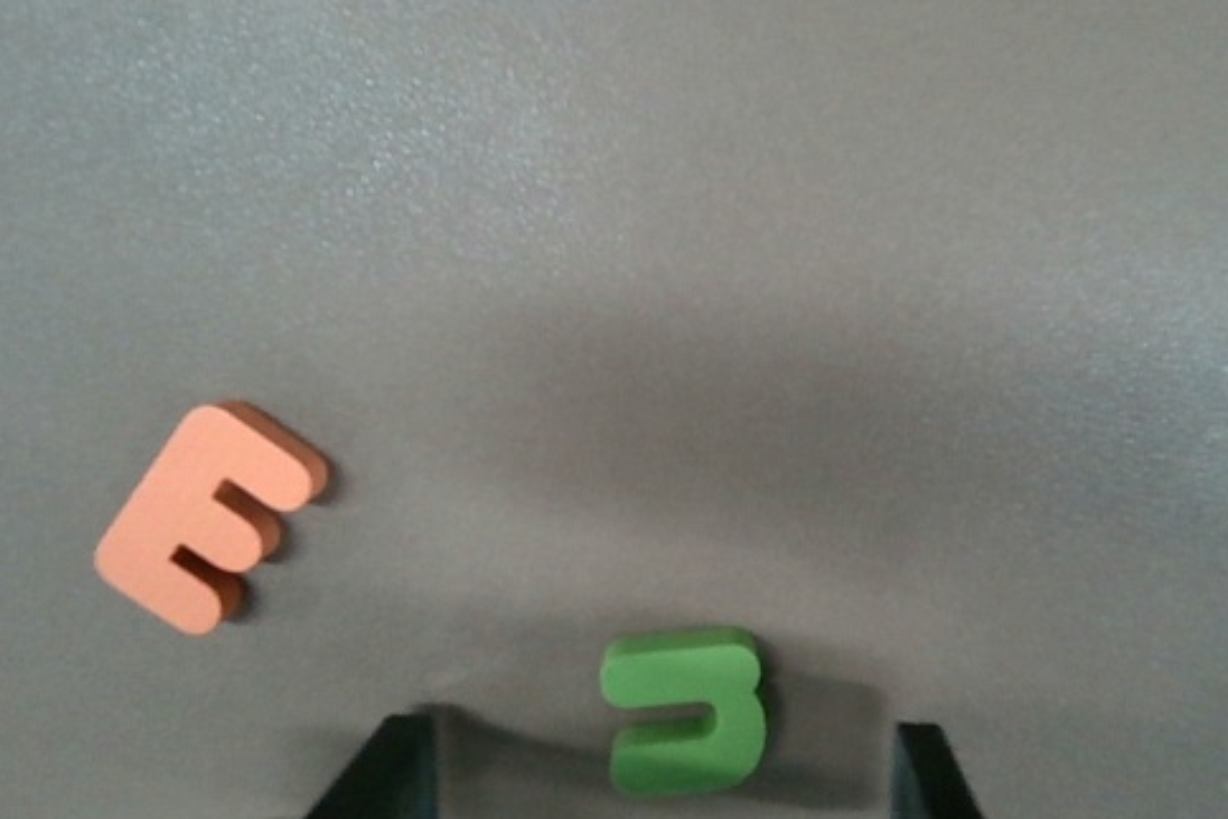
Q: How far does the camera sit from the orange letter at (194, 527)?
A: around 5.6 in
Q: Please tell me how long the orange letter at (194, 527) is.
A: around 1.3 in
Q: What's the minimum gripper opening that fits around the orange letter at (194, 527)?
A: around 0.8 in
